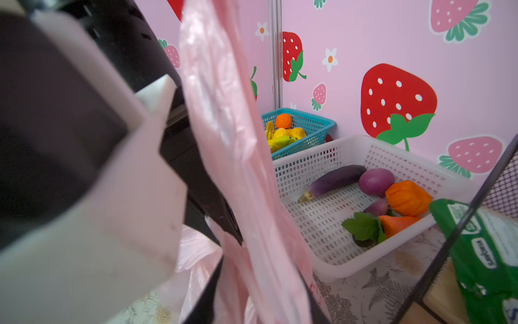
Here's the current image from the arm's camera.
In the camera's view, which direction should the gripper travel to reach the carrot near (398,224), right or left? Right.
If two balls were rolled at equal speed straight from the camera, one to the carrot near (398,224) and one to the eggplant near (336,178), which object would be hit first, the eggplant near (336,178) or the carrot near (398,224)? The carrot.
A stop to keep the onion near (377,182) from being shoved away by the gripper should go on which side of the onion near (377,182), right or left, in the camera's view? Right.
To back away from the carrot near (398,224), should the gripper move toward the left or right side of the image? Left.
